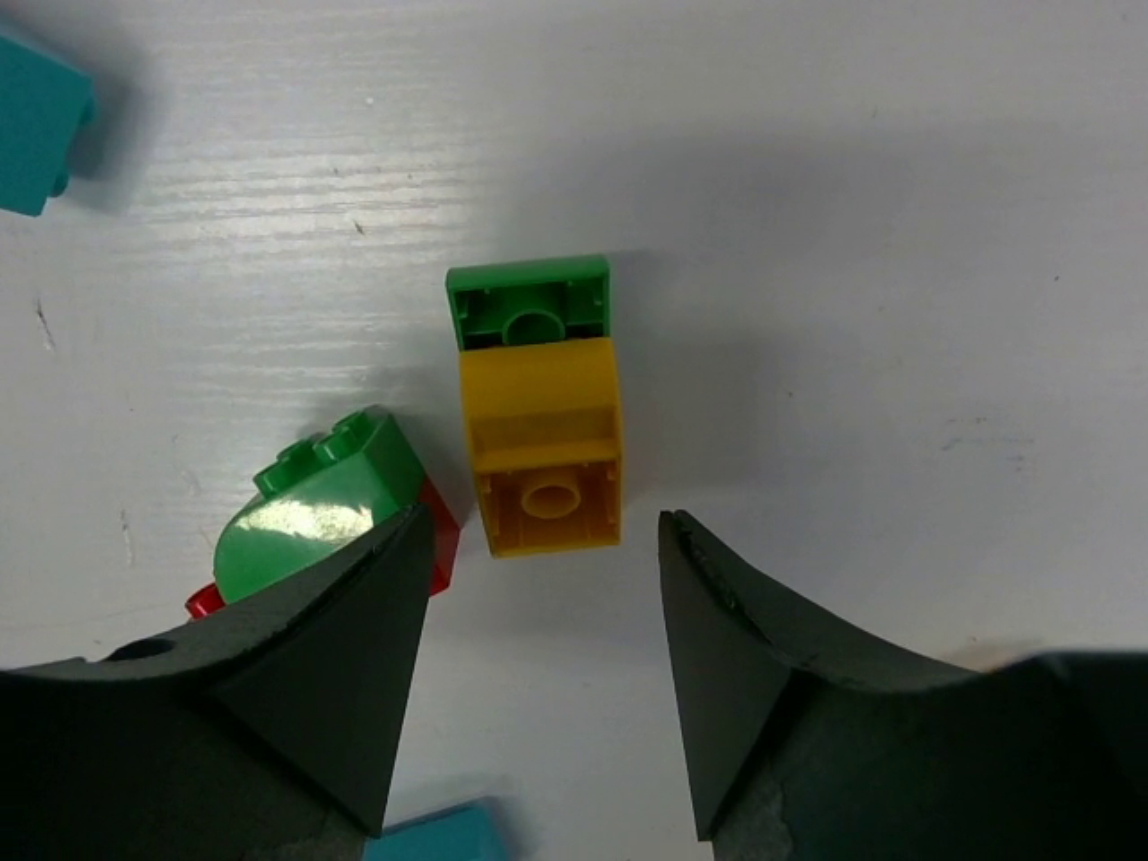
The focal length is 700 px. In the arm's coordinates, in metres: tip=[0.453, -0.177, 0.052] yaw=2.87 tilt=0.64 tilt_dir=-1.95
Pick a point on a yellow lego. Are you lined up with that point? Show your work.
Yellow lego: pixel (540, 402)
Going straight down, the gripper lands at: (542, 503)
Error right in the image ≈ 0.000 m
Error up in the image ≈ 0.026 m
Image right, in the arm's axes = (cos(yaw), sin(yaw)) = (cos(2.87), sin(2.87)) = (-0.963, 0.268)
Image up, in the arm's axes = (-sin(yaw), cos(yaw)) = (-0.268, -0.963)
Move = error right × image right + error up × image up = 0.000 × (-0.963, 0.268) + 0.026 × (-0.268, -0.963) = (-0.007, -0.025) m
Target = tip + move = (0.453, -0.177) + (-0.007, -0.025) = (0.446, -0.202) m
Distance to move = √((-0.007)² + (-0.025)²) = 0.026 m
Lined up (within 0.02 m)? 0.026 ≥ 0.02, so no
